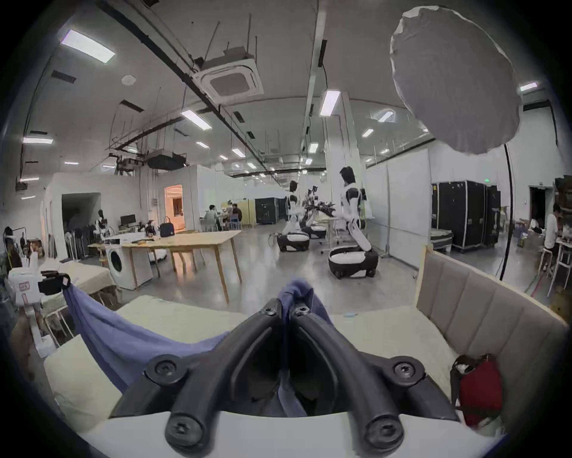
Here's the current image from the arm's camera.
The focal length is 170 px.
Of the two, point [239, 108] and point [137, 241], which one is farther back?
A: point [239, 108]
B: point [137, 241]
A
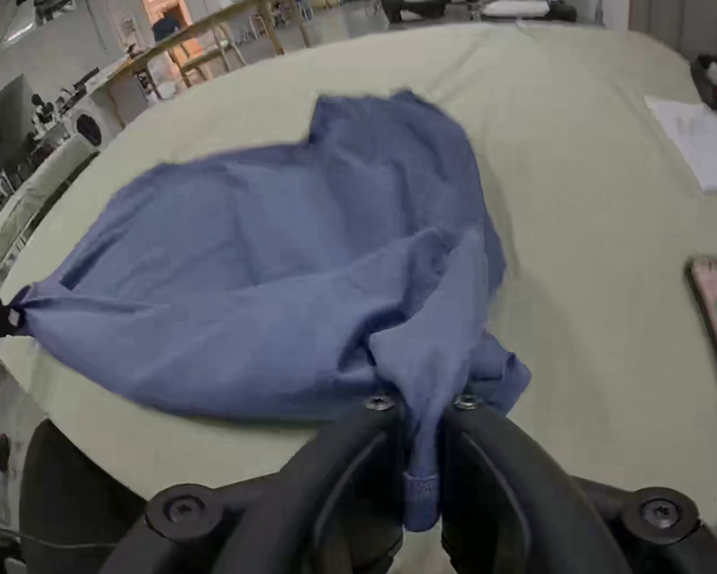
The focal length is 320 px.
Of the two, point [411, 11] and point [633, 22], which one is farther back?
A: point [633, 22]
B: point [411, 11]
B
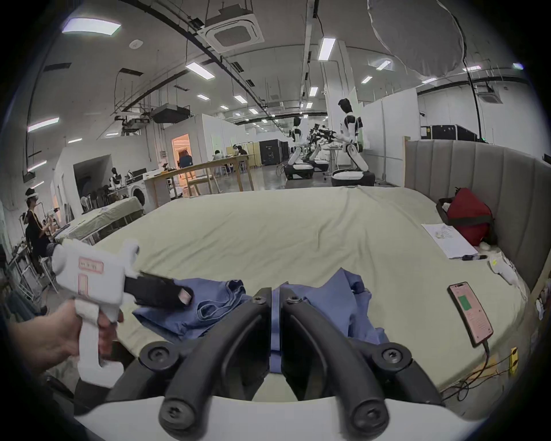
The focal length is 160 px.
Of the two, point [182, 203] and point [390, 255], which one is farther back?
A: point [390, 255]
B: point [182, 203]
B
